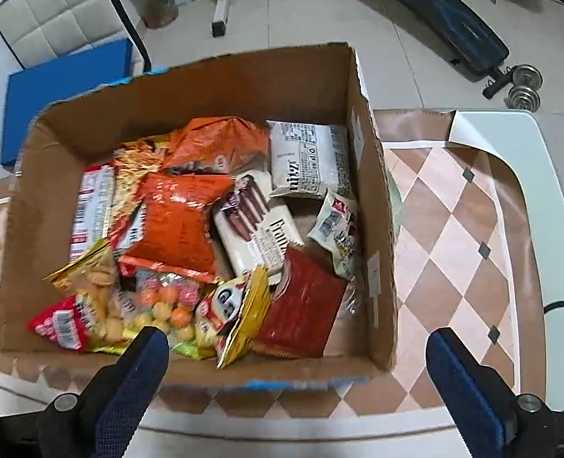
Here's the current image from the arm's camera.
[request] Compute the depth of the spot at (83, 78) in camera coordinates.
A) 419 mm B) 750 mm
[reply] B
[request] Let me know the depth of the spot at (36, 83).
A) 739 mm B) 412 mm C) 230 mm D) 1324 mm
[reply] A
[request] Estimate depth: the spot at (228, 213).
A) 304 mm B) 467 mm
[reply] A
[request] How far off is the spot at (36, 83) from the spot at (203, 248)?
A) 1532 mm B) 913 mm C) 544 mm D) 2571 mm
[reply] B
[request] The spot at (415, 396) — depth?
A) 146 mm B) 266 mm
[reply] B
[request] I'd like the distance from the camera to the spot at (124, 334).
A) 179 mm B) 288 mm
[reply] B
